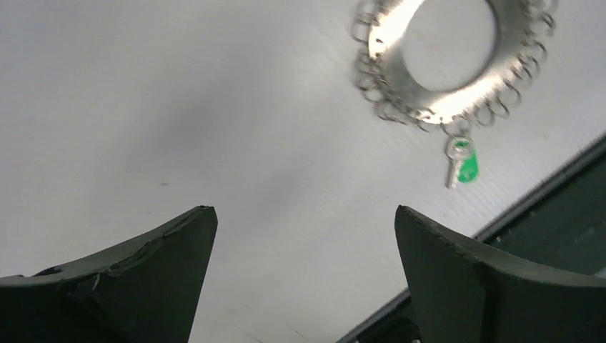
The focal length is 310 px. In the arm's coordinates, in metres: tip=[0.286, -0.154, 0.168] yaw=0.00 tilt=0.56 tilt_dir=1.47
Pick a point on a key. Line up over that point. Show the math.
Key: at (459, 148)
Where the gripper would land: (296, 143)
Error right in the picture ~ 0.157 m
Error up in the picture ~ -0.006 m
Picture right, in the arm's axes = (cos(yaw), sin(yaw)) = (cos(0.00), sin(0.00)) = (1.000, 0.000)
Picture up, in the arm's axes = (-sin(yaw), cos(yaw)) = (0.000, 1.000)
Move = error right * picture right + error up * picture up = 0.157 * (1.000, 0.000) + (-0.006) * (0.000, 1.000) = (0.157, -0.006) m
New position = tip + move = (0.286, -0.154) + (0.157, -0.006) = (0.443, -0.160) m
Length of the move = sqrt(0.157**2 + (-0.006)**2) = 0.157 m
Already lined up (within 0.02 m)? 0.157 >= 0.02, so no
